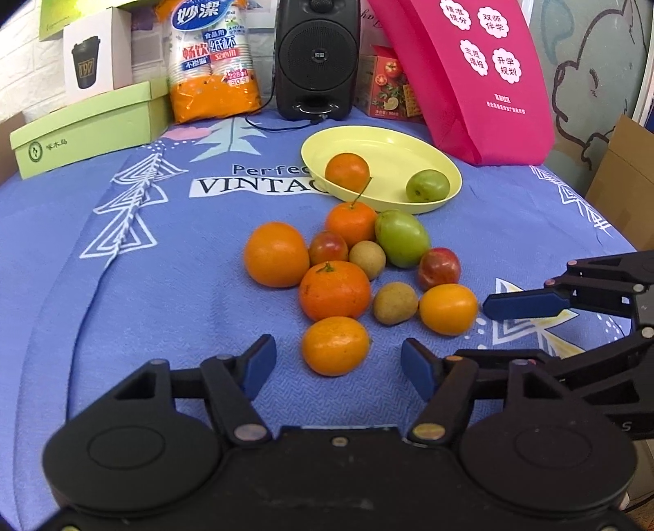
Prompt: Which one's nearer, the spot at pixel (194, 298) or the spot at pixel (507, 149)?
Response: the spot at pixel (194, 298)

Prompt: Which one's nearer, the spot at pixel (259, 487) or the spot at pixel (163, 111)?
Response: the spot at pixel (259, 487)

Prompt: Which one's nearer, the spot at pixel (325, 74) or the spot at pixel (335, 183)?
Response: the spot at pixel (335, 183)

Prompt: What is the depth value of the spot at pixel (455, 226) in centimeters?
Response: 27.5 cm

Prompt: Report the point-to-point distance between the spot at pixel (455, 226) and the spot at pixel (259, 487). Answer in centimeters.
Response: 27.7 cm

